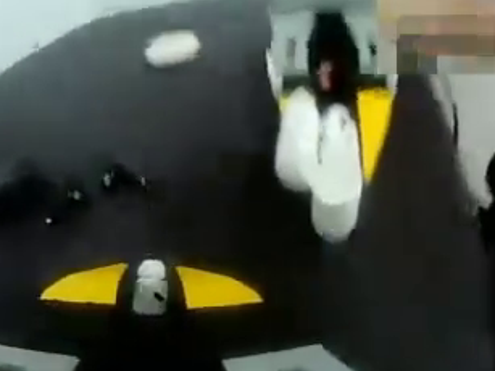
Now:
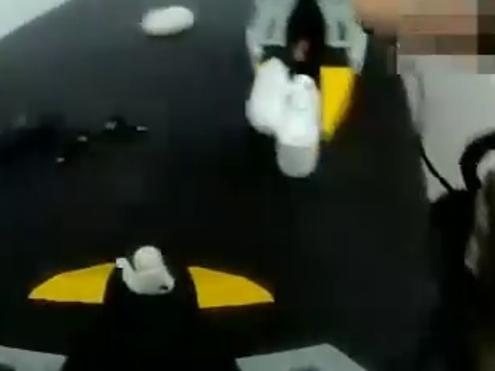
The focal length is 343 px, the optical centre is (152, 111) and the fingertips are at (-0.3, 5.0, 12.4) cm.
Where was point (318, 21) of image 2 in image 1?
[344, 37]
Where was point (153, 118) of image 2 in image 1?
[163, 160]
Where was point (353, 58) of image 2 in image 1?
[384, 76]
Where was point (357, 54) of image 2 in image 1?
[387, 70]
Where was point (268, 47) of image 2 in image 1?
[292, 75]
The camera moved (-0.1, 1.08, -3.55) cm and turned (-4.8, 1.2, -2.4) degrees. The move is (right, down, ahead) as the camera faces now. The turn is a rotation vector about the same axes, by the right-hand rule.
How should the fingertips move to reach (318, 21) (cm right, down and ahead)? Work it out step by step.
Same point in image 1: (344, 37)
Lens distortion: too large to triangulate
Depth: about 25.5 cm
Right of the camera: about 13.9 cm
Down from the camera: about -7.5 cm
Offset = (right, down, depth) - fingertips = (13.9, -7.5, 25.5) - (-0.3, 5.0, 12.4) = (14.2, -12.5, 13.1) cm
Between the fingers? no
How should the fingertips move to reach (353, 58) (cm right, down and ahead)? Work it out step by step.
Same point in image 1: (384, 76)
Lens distortion: too large to triangulate
Depth: about 21.0 cm
Right of the camera: about 14.3 cm
Down from the camera: about -3.7 cm
Offset = (right, down, depth) - fingertips = (14.3, -3.7, 21.0) - (-0.3, 5.0, 12.4) = (14.6, -8.7, 8.6) cm
Between the fingers? no
